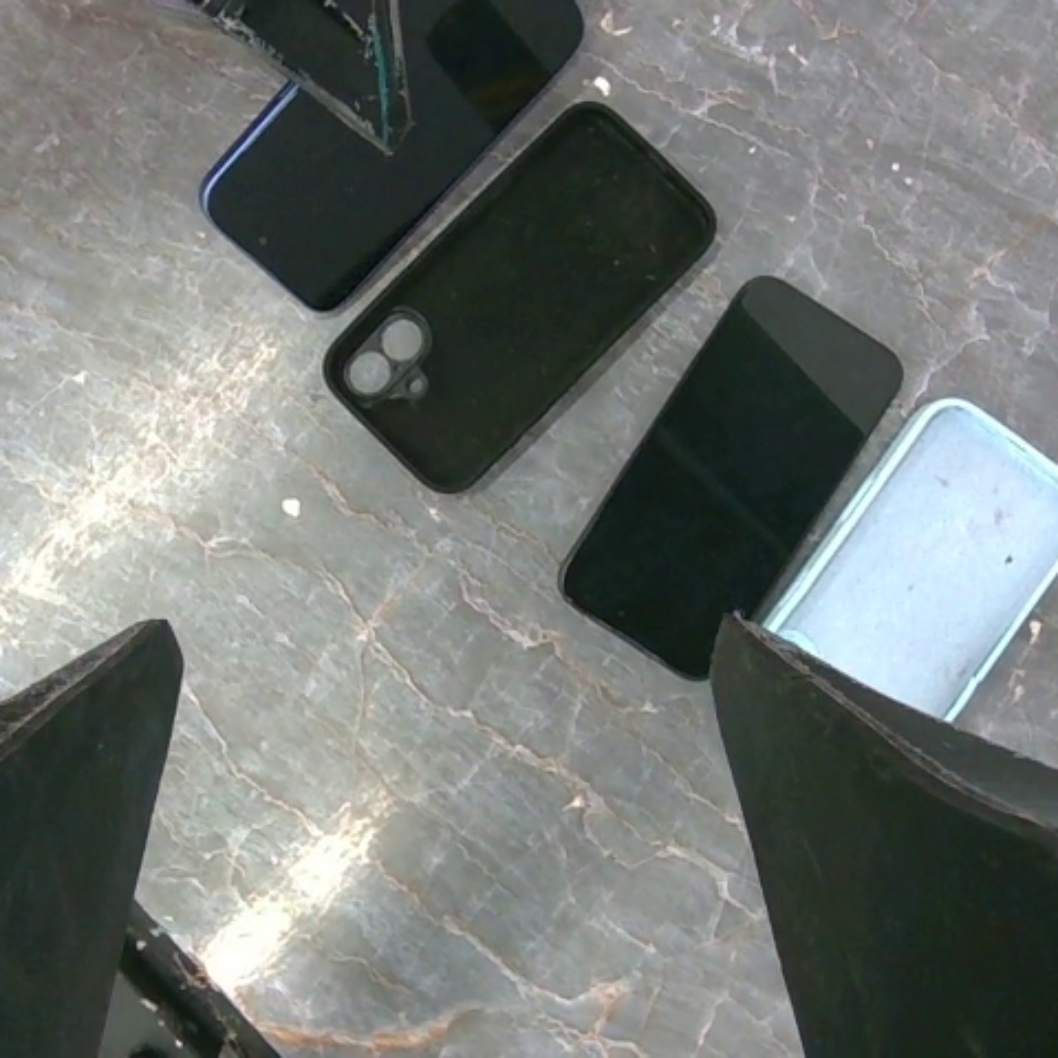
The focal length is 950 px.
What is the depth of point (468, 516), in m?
0.368
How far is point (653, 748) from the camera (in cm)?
36.4
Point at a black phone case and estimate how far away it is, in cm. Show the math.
Location: (554, 263)
Edge pixels: (380, 438), (662, 156)
Size in the image = √((662 − 380)² + (438 − 156)²) = 399 px
Physical size ≈ 15.3 cm
Distance from the camera = focal length × physical size / size in the image = 950 × 15.3 / 399 = 36.4 cm
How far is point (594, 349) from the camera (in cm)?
36.0
